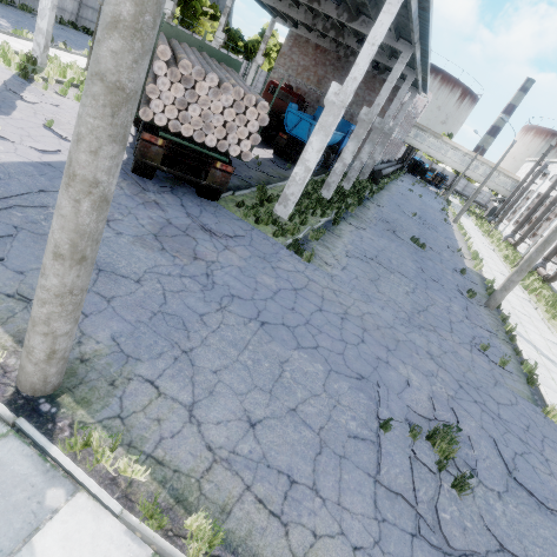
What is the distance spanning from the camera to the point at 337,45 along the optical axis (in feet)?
97.8

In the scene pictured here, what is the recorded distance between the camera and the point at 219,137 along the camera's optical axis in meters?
10.5

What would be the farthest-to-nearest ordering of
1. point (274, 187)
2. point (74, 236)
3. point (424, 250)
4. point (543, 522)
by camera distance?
1. point (424, 250)
2. point (274, 187)
3. point (543, 522)
4. point (74, 236)

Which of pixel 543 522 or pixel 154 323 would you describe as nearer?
pixel 154 323

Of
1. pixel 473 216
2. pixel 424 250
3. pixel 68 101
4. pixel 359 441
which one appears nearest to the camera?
pixel 359 441

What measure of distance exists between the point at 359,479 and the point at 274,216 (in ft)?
33.1

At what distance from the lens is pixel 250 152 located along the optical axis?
1088cm

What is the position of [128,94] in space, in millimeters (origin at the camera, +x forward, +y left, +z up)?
(2996, 1206, 1477)

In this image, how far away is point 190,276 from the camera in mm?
8075

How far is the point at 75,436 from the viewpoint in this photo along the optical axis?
412 centimetres

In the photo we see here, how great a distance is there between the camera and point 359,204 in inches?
913

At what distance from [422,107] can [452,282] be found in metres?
52.9

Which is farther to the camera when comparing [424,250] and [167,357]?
[424,250]

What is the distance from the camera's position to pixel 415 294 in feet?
46.1

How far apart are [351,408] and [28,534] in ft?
16.7

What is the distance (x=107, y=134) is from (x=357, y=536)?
5.43m

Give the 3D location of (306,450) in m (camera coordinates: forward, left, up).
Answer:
(5.66, -0.41, -2.57)

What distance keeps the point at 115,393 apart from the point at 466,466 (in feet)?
20.7

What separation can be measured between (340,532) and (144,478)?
257 centimetres

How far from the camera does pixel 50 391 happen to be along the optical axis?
450 cm

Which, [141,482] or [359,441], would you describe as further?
[359,441]

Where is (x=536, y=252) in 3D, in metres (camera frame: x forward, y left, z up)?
(16.03, -10.81, 1.09)

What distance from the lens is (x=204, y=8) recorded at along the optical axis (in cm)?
4434
